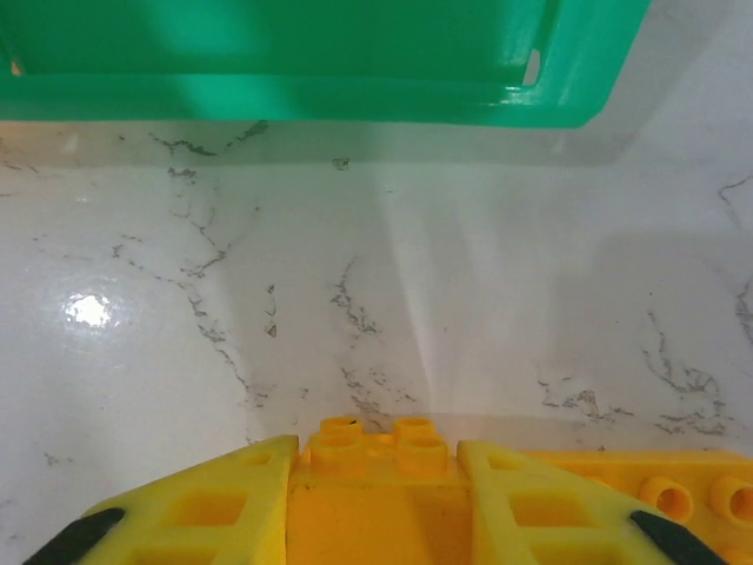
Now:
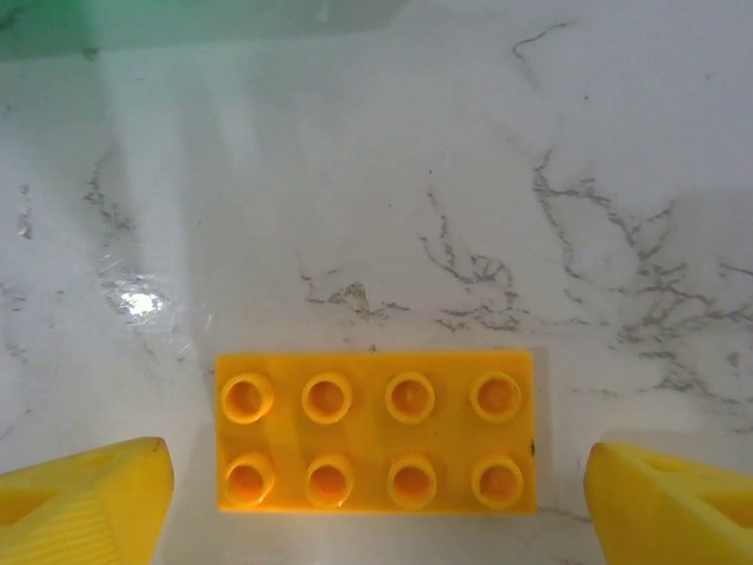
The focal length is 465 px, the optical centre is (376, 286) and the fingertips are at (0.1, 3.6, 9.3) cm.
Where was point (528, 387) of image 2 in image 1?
out of view
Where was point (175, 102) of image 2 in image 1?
[423, 216]
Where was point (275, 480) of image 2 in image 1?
out of view
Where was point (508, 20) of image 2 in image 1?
[715, 167]
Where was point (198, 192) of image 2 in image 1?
[443, 301]
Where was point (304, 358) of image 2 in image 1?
[567, 463]
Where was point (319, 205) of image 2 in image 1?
[555, 319]
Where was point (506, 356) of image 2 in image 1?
[740, 464]
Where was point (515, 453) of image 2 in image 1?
out of view
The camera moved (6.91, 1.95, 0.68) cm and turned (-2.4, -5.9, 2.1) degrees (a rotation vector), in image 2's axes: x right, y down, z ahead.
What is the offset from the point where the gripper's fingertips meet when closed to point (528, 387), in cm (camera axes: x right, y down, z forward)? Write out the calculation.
In image 1: out of view, so can't triangulate
Depth ~ 8.9 cm
Right of the camera = (x - centre x) * depth / focal length = (528 - 376) * 8.9 / 465 = 2.9 cm
Down from the camera = (y - centre y) * depth / focal length = (387 - 286) * 8.9 / 465 = 1.9 cm
From the fingertips = (right, down, depth) - fingertips = (2.9, 1.9, 8.9) - (0.1, 3.6, 9.3) = (2.8, -1.7, -0.4) cm
Would closing now pinch that exact spot? maybe
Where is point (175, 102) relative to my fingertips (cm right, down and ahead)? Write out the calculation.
In image 1: (423, 216)
Lens distortion: small
With the camera's turn undone = (423, 216) rotated by (2.4, 5.9, -2.1) degrees = (470, 192)
Parallax in x = 470 - 175 = 295 px
Pixels from centre = 470 - 376 = 94 px
Depth = (focal length * move right - pixels from centre * move ahead) / parallax = (465 * 6.91 - 94 * 0.68) / 295 = (3213.15 - 63.92) / 295 = 3149.23 / 295 = 10.7 cm
Right of the camera = (x - centre x) * depth / focal length = (175 - 376) * 10.7 / 465 = -4.6 cm
Down from the camera = (y - centre y) * depth / focal length = (102 - 286) * 10.7 / 465 = -4.2 cm
From the fingertips = (right, down, depth) - fingertips = (-4.6, -4.2, 10.7) - (0.1, 3.6, 9.3) = (-4.7, -7.8, 1.4) cm
Would closing now pinch that exact spot? no
